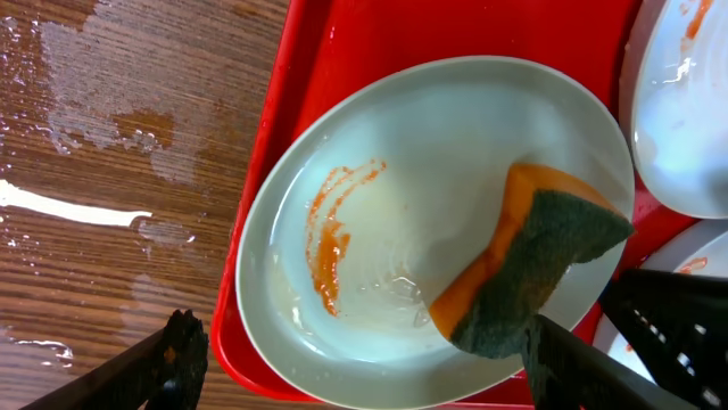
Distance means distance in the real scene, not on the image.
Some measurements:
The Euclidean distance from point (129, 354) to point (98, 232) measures 10 cm.
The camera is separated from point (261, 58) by 13 cm.
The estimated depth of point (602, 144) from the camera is 16 cm.
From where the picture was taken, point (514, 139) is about 17 cm away.
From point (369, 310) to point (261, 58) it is 13 cm.
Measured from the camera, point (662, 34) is 15 cm away.
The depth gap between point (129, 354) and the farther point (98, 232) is 8 cm.
